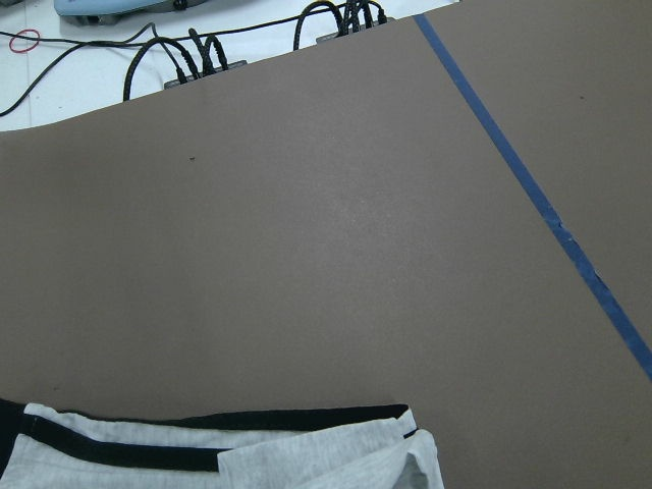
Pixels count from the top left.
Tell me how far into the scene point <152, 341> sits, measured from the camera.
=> 28.8 cm
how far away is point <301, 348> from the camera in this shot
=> 27.9 cm
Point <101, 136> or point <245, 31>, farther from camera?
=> point <245, 31>
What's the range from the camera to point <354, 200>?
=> 32.6 cm
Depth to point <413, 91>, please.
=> 36.8 cm
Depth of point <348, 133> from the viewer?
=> 35.3 cm
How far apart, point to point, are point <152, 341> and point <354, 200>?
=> 15.9 cm
